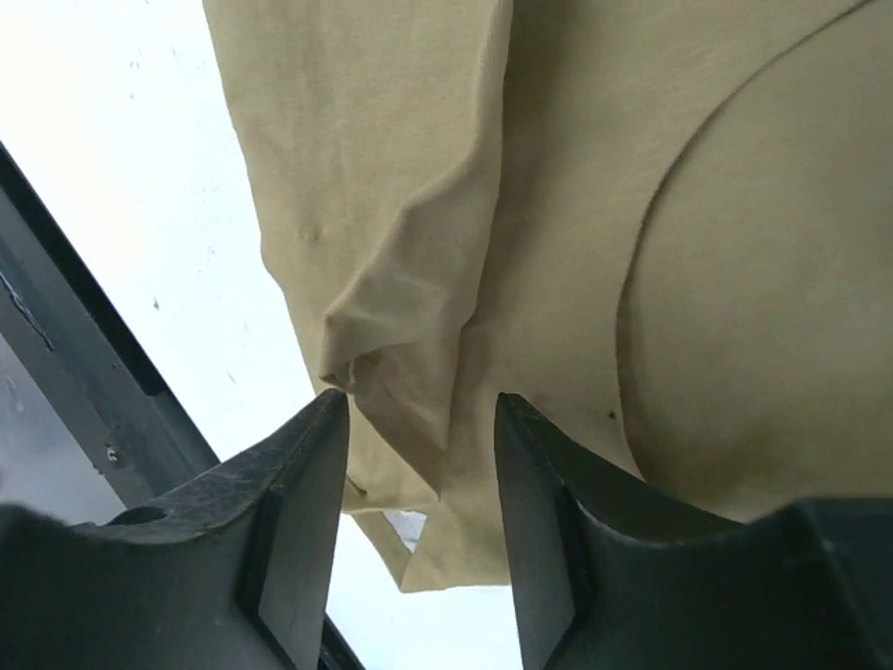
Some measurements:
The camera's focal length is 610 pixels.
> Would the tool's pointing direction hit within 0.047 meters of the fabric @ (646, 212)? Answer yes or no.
No
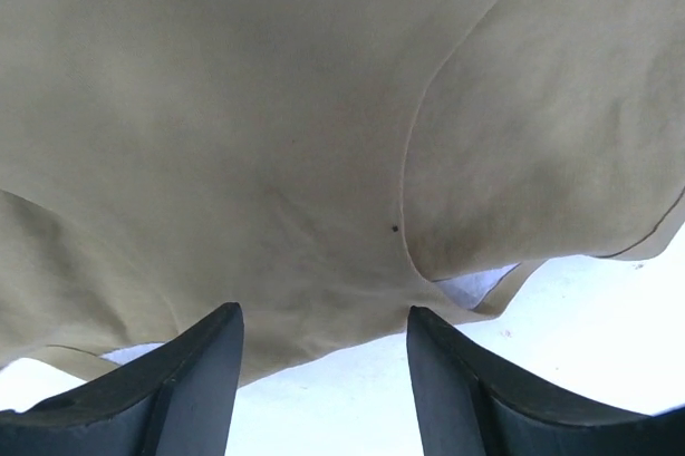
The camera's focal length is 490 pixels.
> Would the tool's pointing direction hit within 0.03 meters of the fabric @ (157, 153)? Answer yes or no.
No
